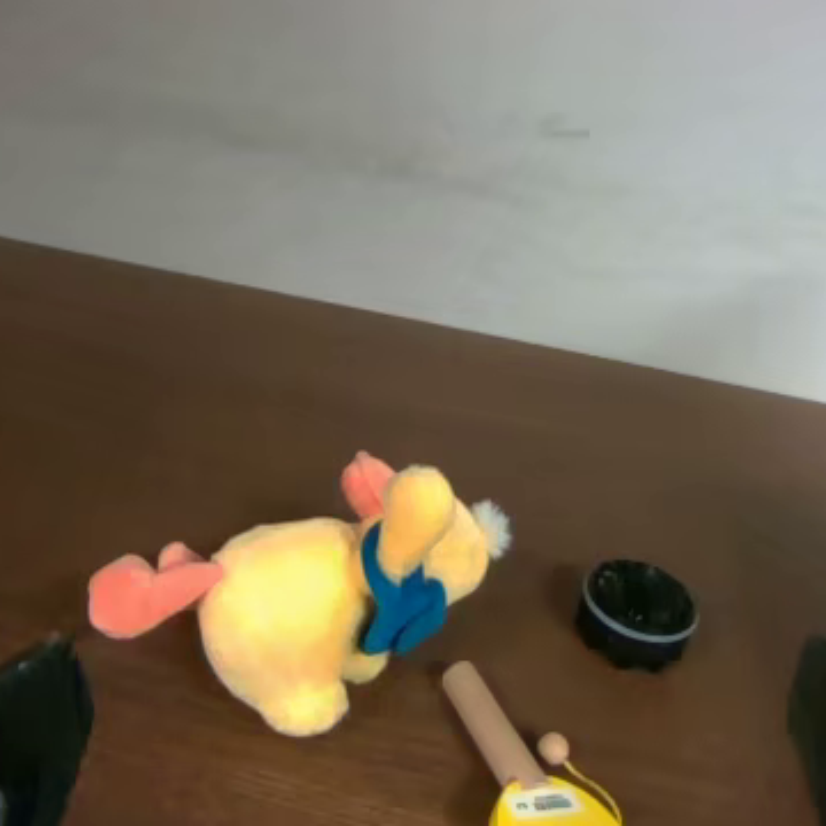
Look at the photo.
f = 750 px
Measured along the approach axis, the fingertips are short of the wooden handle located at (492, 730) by 127 millimeters.
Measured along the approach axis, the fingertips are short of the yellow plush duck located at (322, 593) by 140 millimeters.
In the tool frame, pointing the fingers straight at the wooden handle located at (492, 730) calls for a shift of 18 millimeters right and 156 millimeters down.
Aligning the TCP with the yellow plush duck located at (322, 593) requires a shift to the left.
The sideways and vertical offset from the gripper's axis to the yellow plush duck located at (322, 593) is 44 millimeters left and 102 millimeters down.
